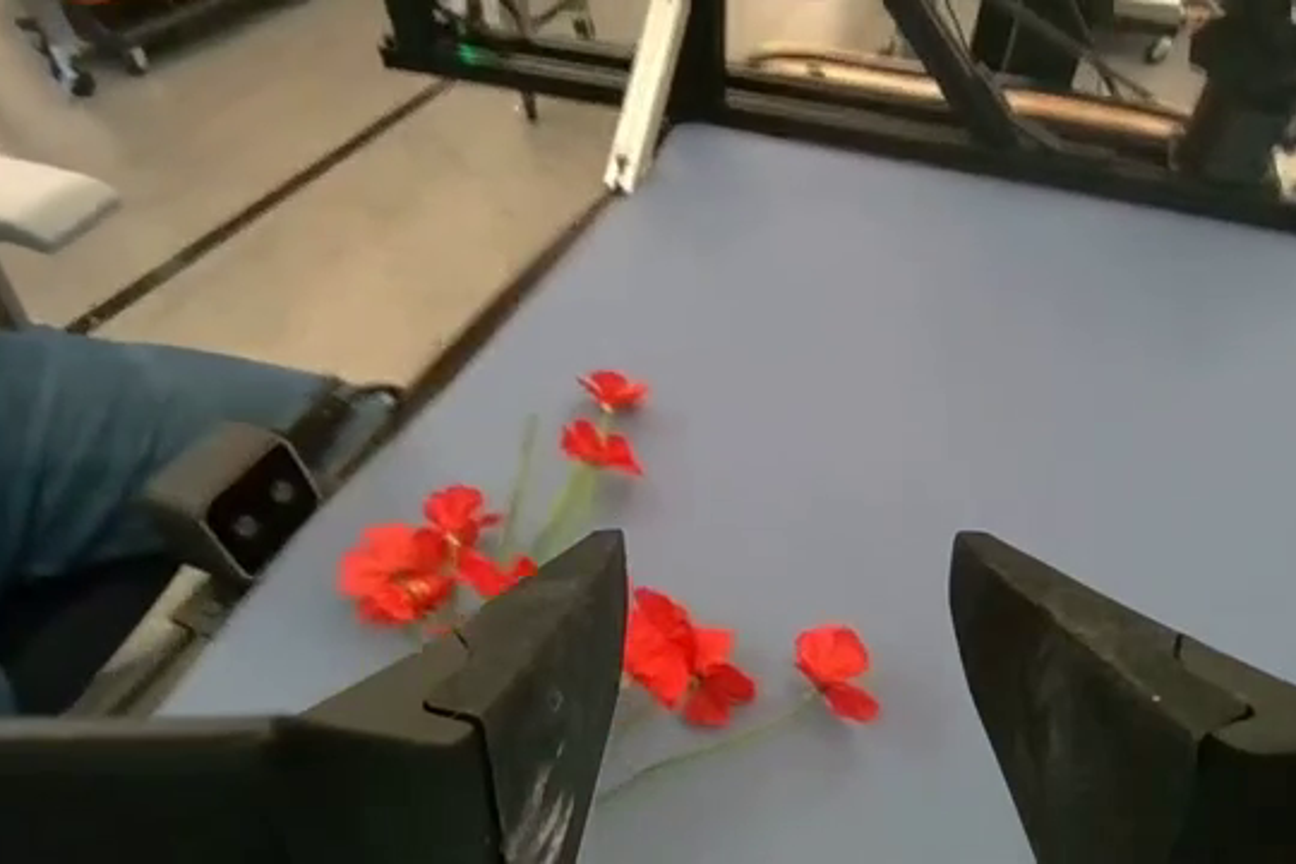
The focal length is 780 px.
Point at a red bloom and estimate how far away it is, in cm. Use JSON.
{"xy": [831, 649], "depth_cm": 25.8}
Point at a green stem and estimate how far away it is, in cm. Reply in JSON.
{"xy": [754, 733], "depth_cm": 25.8}
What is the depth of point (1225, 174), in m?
0.485
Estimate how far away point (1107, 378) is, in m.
0.385
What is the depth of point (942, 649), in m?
0.282
